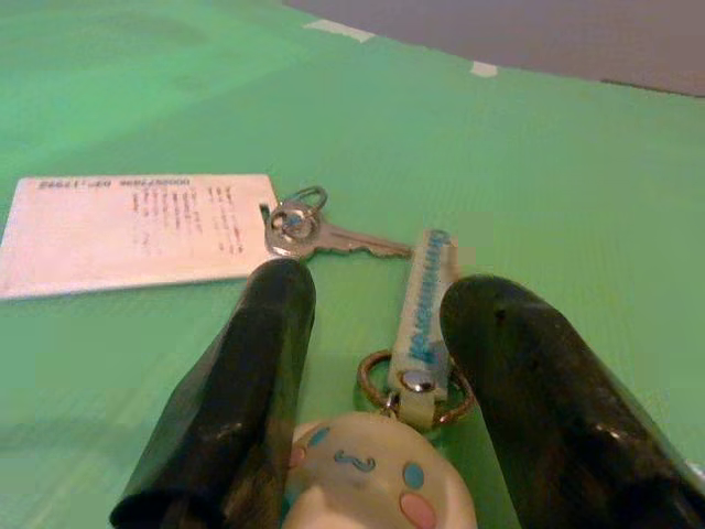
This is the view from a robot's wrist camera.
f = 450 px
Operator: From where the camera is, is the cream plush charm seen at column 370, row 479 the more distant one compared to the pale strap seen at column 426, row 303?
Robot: No.
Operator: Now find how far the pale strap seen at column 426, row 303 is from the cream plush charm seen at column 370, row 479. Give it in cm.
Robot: 5.1
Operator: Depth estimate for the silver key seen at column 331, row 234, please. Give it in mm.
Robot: 135
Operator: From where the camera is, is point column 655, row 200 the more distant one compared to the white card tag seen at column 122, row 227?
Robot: Yes.
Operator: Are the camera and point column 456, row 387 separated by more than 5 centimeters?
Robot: Yes.
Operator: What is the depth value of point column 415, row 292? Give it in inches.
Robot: 4.7
